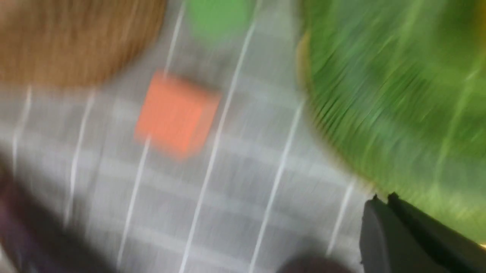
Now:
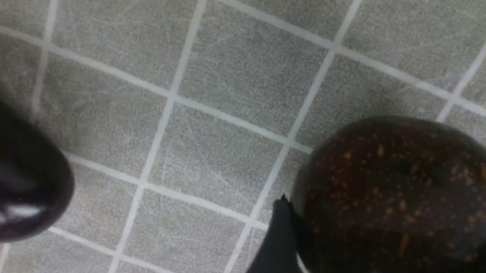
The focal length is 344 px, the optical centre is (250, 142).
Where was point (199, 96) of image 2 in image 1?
[203, 241]
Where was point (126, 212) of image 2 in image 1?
out of view
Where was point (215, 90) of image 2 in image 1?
[211, 237]
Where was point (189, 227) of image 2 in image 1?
out of view
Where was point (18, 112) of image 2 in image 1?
[111, 257]
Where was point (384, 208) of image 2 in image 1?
out of view
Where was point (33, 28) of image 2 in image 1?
[121, 215]
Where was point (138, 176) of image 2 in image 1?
out of view
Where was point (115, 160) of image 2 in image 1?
out of view
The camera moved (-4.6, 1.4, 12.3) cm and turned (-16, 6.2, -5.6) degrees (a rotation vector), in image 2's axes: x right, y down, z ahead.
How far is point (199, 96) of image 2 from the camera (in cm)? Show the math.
In image 1: (203, 241)
Lens distortion: small
Corrected for the turn = (203, 241) rotated by (16, -6.2, 5.6) degrees = (162, 137)
Parallax in y = 137 - 96 = 41 px
Pixels from centre = 137 - 142 = -5 px
Depth = (focal length * move down - pixels from centre * move ahead) / parallax = (344 * 1.4 - (-5) * 12.3) / 41 = (481.6 - (-61.5)) / 41 = 543.1 / 41 = 13.2 cm
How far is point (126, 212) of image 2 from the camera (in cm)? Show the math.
In image 1: out of view, so can't triangulate
Estimated depth: about 14.8 cm
